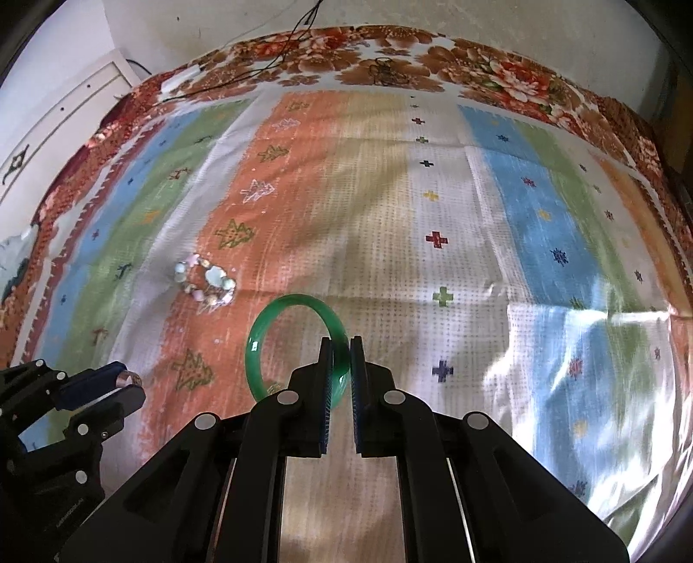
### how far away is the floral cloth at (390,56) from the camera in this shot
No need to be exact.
approximately 46 cm

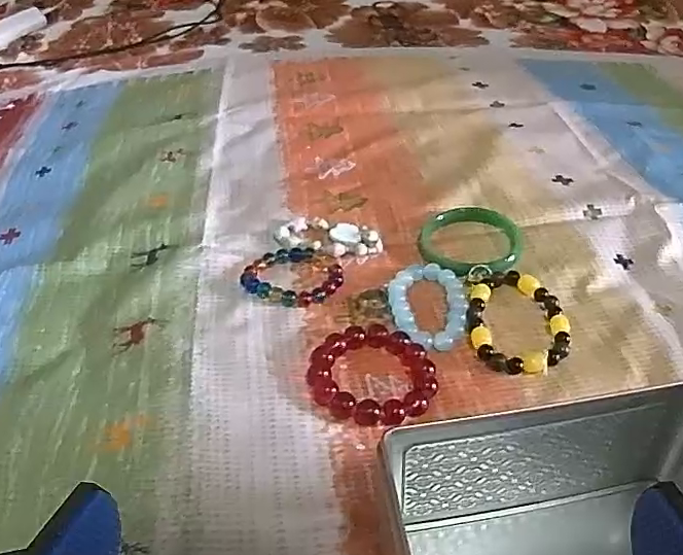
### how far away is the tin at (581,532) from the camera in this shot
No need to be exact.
approximately 25 cm

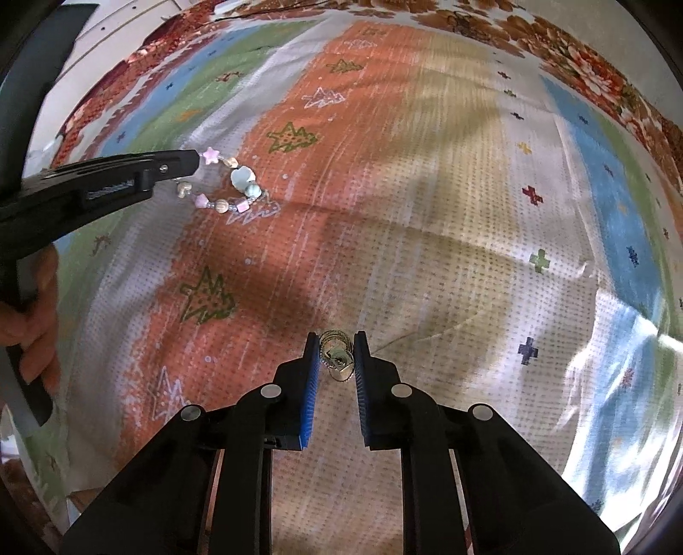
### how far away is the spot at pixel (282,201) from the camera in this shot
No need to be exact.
approximately 16 cm

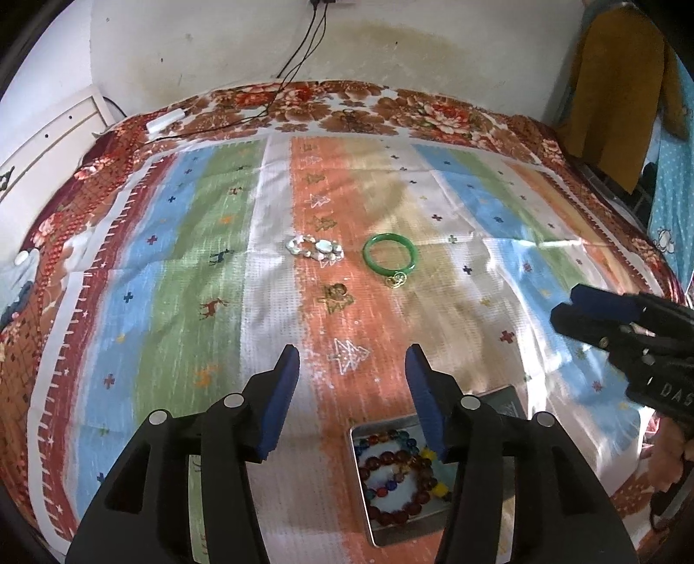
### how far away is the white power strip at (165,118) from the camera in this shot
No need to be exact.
approximately 59 cm

